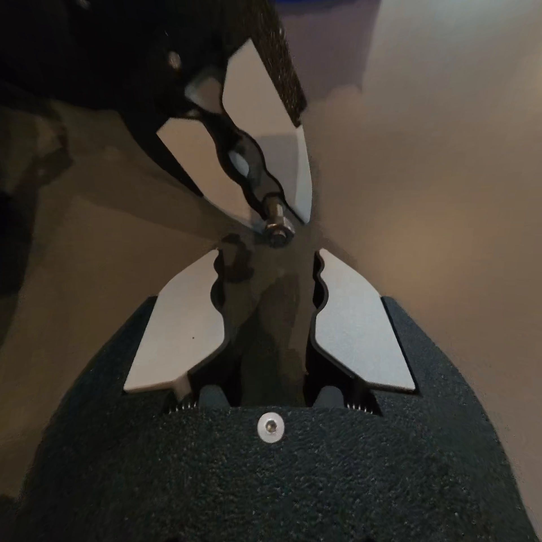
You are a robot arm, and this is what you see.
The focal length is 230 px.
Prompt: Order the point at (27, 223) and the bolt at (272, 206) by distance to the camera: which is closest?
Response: the bolt at (272, 206)

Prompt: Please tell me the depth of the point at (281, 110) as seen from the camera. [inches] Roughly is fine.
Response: 4 in

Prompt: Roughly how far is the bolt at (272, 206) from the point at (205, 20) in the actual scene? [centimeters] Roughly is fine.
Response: 8 cm

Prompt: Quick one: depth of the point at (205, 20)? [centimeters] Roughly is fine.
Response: 10 cm

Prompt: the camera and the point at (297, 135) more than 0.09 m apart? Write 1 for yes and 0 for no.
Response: 1

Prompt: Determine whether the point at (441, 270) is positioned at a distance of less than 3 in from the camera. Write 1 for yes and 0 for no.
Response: 0

